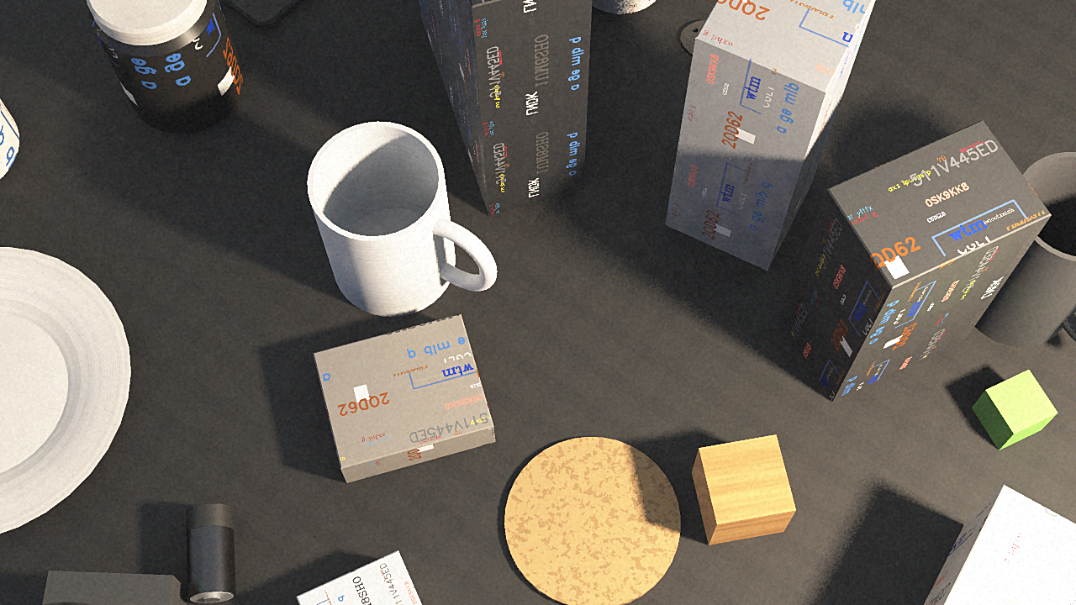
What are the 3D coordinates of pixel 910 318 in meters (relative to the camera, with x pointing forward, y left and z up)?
(0.746, -0.199, -0.009)

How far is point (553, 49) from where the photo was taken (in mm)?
736

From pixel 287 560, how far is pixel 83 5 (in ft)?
1.366

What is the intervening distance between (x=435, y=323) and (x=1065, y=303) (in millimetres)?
357

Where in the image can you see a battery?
[210, 553]

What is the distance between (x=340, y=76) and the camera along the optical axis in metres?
0.924

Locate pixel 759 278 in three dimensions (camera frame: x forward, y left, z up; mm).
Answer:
(861, -136, 15)

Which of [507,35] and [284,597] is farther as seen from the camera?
[284,597]

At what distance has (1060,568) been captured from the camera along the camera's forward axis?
70.7cm

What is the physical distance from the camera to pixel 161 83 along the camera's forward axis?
84.7 cm

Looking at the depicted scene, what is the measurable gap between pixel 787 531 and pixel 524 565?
151mm

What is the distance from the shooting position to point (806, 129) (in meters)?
0.715

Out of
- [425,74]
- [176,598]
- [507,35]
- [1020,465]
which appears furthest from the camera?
[425,74]

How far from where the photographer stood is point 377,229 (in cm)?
87.2

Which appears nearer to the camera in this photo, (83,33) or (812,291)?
(812,291)

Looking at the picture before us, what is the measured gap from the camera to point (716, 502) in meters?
0.757

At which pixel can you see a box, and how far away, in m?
(760,118), 0.726 m

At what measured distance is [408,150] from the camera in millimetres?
808

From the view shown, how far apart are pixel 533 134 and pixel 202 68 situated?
8.31 inches
